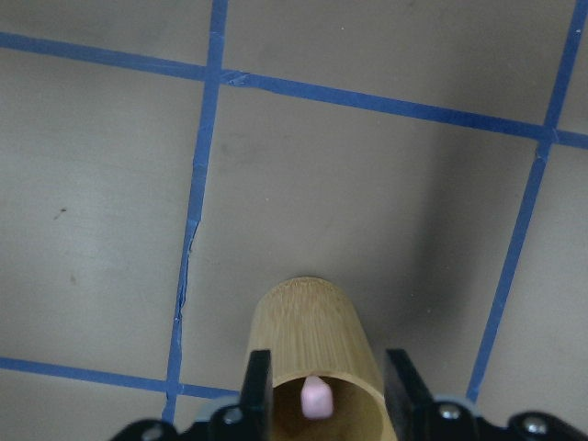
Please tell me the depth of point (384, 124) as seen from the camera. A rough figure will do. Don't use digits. twenty-nine centimetres
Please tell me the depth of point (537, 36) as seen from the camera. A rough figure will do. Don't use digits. twenty-eight centimetres
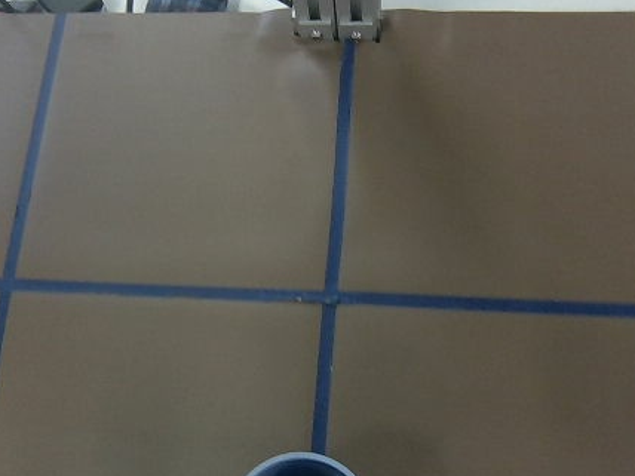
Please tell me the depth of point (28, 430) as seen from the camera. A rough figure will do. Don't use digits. forty-eight centimetres
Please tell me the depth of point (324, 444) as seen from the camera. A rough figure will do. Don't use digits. forty-five centimetres
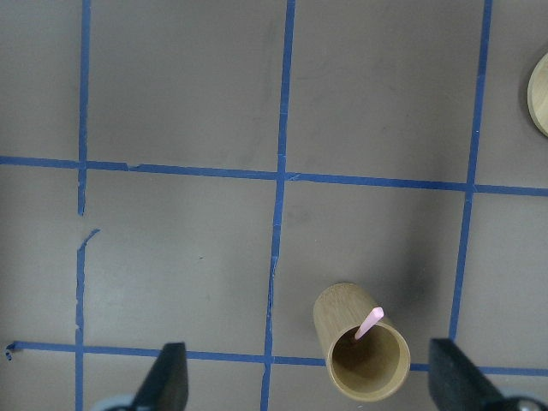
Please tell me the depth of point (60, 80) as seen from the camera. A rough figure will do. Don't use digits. forty-eight centimetres
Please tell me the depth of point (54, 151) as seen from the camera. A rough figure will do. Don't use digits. forty-eight centimetres
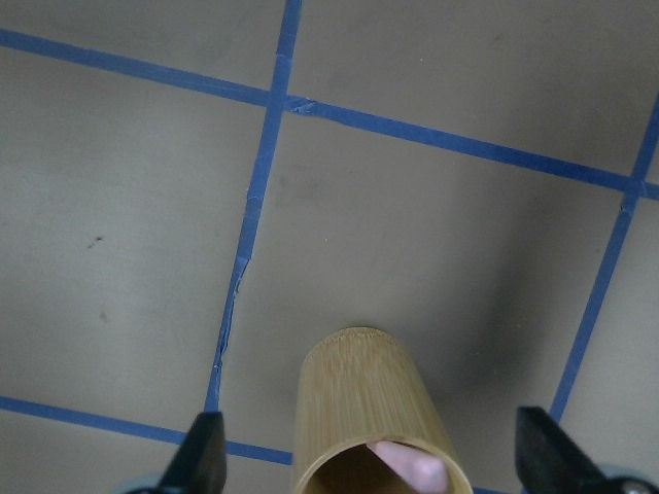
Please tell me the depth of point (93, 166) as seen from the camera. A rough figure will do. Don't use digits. thirty centimetres
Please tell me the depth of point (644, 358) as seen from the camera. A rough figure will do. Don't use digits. thirty-three centimetres
